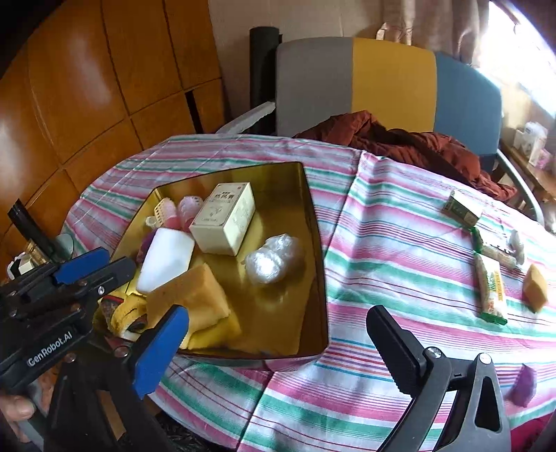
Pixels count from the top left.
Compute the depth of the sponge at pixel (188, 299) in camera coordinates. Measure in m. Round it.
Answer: 0.17 m from the camera.
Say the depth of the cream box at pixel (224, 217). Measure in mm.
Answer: It's about 251 mm away.
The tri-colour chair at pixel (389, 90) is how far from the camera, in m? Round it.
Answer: Maybe 0.63 m.
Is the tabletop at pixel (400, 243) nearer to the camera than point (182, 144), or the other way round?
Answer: It looks like the tabletop at pixel (400, 243) is nearer.
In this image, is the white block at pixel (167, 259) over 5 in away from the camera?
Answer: Yes
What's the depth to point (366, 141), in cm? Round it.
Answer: Roughly 50 cm from the viewpoint.
